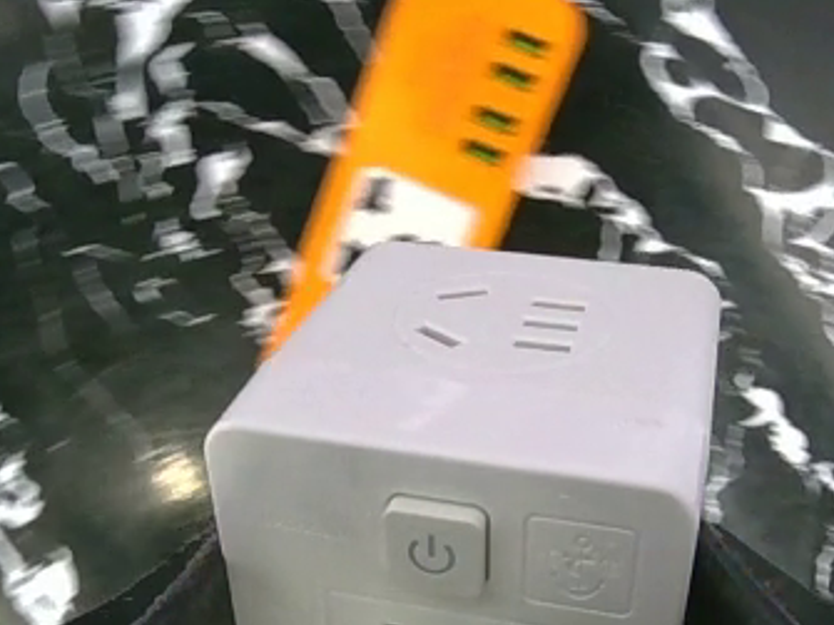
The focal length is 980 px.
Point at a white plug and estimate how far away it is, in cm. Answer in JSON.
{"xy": [461, 466], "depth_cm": 10.7}
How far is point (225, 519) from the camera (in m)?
0.118
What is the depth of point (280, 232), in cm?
30.7
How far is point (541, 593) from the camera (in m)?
0.112
